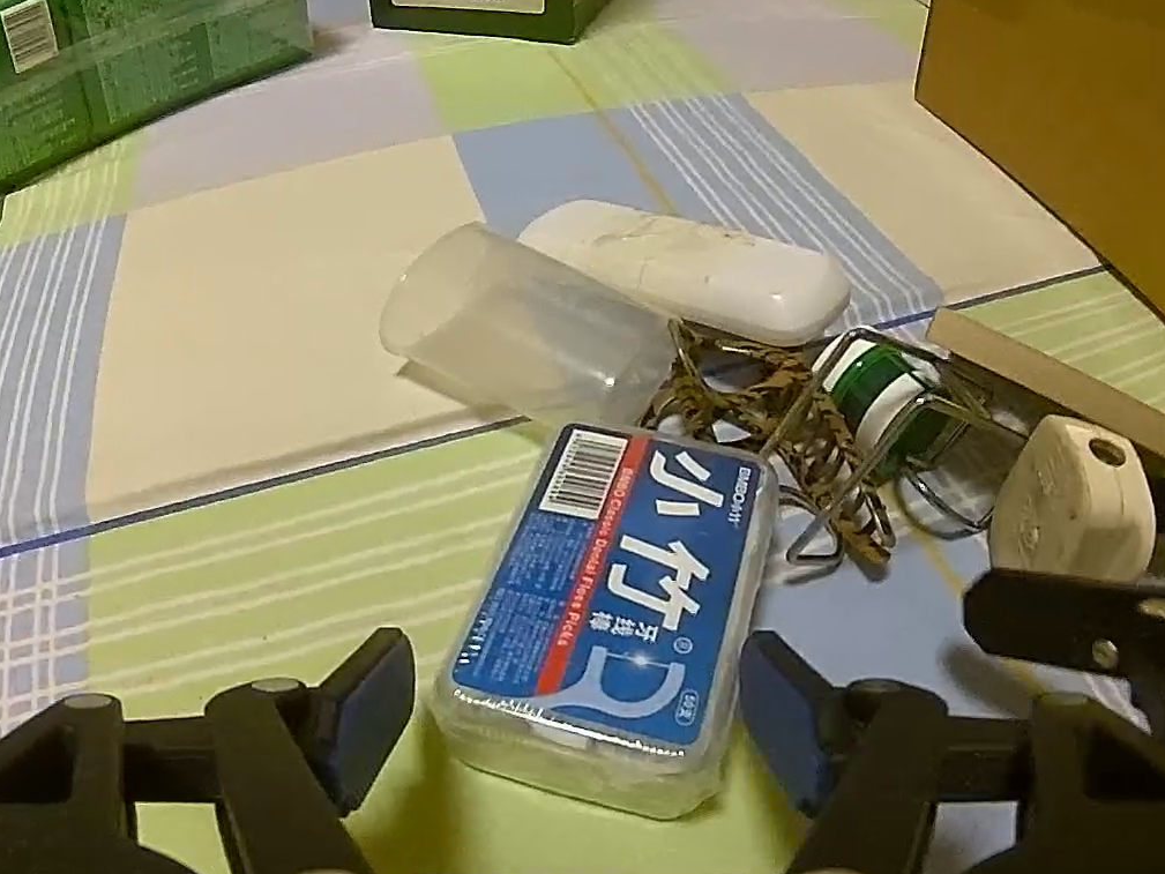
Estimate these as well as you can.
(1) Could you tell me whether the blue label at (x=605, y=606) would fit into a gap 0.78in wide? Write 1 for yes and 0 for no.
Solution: 0
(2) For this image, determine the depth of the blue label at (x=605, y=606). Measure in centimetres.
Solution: Maybe 16.9cm.
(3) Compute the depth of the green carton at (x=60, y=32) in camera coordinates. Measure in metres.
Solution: Looks like 0.309m.
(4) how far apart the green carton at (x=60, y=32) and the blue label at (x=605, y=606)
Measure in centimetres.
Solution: Around 35.4cm, point to point.
